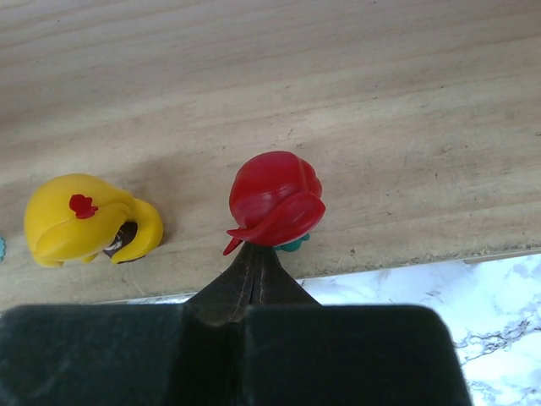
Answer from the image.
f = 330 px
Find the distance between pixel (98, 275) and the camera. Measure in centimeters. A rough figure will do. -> The depth is 16 cm.
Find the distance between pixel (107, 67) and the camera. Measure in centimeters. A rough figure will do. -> The depth is 19 cm.
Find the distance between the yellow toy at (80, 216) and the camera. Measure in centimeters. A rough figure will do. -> The depth is 11 cm.
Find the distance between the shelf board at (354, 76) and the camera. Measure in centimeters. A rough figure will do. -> The depth is 17 cm.
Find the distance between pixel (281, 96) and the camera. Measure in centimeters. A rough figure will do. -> The depth is 17 cm.
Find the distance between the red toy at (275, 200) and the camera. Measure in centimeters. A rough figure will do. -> The depth is 12 cm.
